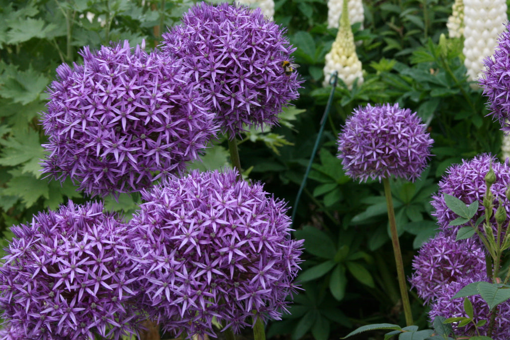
Input: Quick check: width of the allium flower bud at pixel (122, 120)? (in centimetres) No need to be exact.
Output: 13
Input: Find the depth of the serrated green leaf at pixel (28, 30). (in centimetres) No need to be exact.
Output: 100
Input: Order the green flower stem at pixel (398, 254) and the allium flower bud at pixel (122, 120) by distance to the camera: which is closest?
Output: allium flower bud
